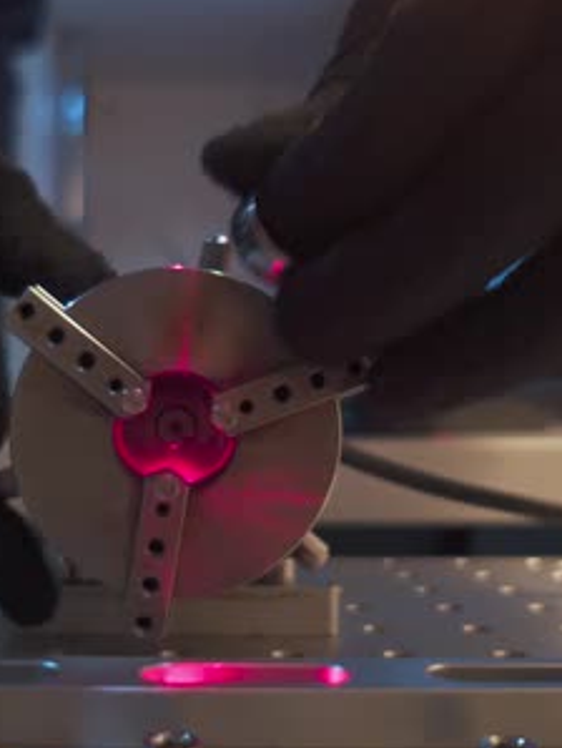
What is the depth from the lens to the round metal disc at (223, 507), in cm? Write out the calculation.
Edge pixels: (9, 432), (340, 432)
Real size parallel to the image plane ~ 11.9 cm
Apparent size = 340 - 9 = 331 px
Focal length ~ 990 px
Depth = focal length * real size / apparent size = 990 * 11.9 / 331 = 35.6 cm
